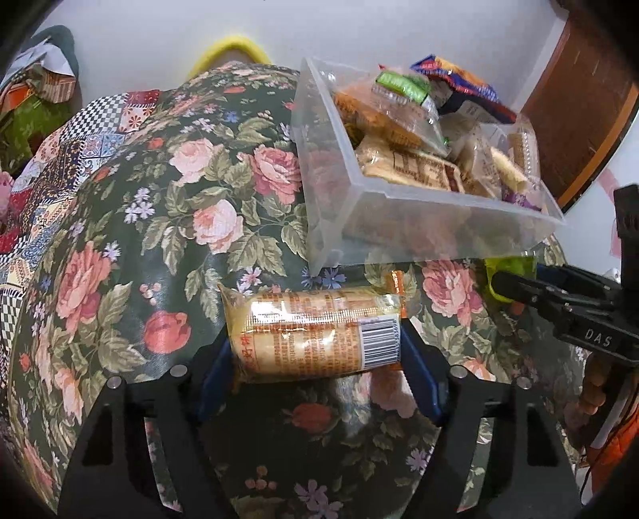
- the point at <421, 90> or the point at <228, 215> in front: the point at <421, 90>
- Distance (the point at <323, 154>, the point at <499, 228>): 5 in
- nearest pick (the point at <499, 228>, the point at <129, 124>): the point at <499, 228>
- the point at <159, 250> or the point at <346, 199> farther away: the point at <159, 250>
